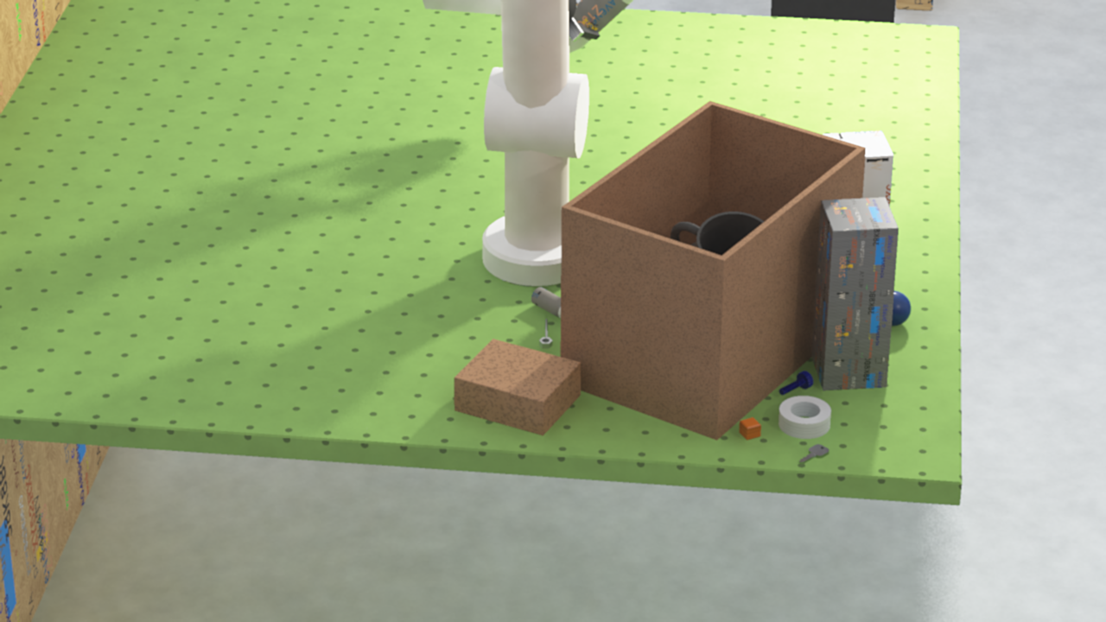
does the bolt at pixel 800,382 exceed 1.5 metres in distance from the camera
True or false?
true
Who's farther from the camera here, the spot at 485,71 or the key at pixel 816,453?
the spot at 485,71
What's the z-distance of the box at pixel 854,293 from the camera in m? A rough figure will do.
3.1 metres
